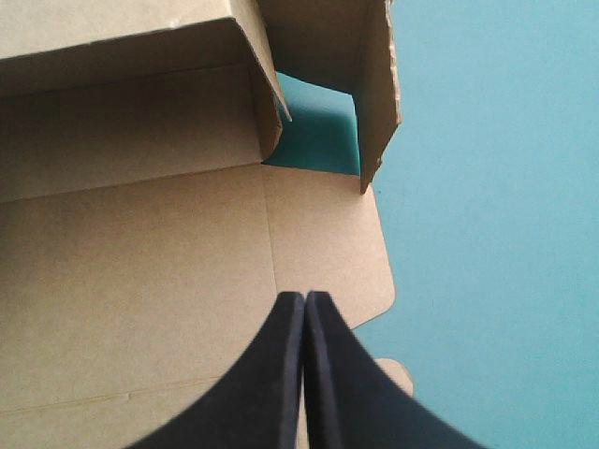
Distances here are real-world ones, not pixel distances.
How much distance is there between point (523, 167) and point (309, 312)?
0.37 metres

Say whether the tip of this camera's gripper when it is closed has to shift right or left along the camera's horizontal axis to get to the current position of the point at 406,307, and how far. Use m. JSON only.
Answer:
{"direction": "right", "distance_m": 0.086}

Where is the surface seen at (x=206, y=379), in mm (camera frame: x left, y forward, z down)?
(71, 361, 137)

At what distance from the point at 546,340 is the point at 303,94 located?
30.1 cm

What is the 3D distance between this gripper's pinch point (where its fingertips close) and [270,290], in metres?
0.27

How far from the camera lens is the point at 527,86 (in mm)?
443

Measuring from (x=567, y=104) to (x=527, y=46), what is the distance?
2.87 inches

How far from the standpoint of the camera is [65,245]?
1.323 ft

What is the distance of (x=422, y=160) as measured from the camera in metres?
0.42

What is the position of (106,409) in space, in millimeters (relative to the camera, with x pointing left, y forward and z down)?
(148, 358, 159)

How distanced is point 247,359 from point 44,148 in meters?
0.42

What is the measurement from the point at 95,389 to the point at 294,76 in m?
0.30

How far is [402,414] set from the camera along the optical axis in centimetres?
6.8

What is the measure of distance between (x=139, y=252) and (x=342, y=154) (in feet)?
0.66

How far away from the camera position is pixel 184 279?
1.280 ft

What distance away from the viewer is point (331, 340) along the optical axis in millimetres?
92

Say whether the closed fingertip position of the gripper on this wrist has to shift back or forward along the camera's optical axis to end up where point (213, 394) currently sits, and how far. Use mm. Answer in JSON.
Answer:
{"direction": "back", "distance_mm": 50}

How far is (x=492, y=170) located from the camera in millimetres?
414

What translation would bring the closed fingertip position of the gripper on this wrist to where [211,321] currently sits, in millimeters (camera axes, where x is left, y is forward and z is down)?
(72, 255, 64)

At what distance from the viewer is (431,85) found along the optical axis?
17.84 inches

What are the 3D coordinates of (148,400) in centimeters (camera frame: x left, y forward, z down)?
(11.5, 35.8, 15.2)

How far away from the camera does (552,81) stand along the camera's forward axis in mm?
442
